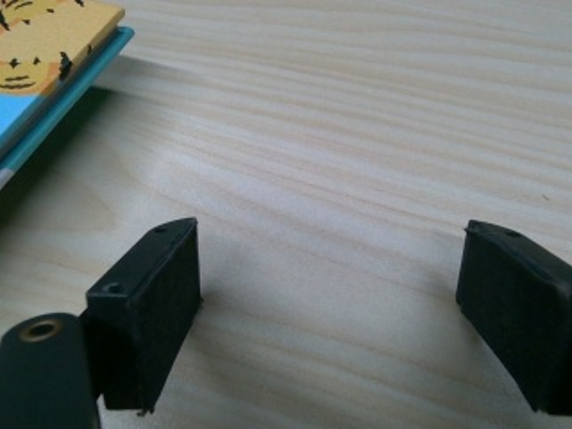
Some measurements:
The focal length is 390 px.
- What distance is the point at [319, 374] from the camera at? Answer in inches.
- Roughly 3.7 inches
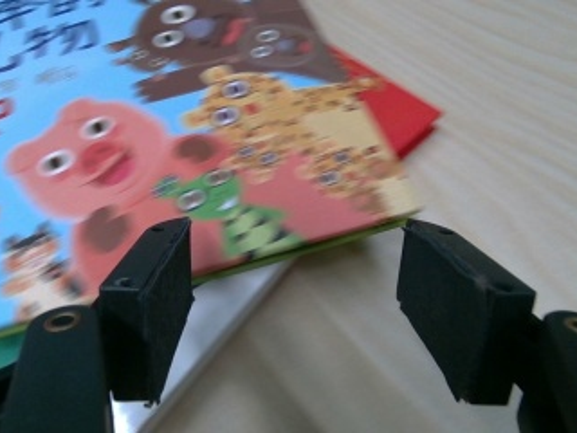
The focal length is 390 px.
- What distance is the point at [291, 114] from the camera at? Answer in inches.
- Roughly 5.7 inches
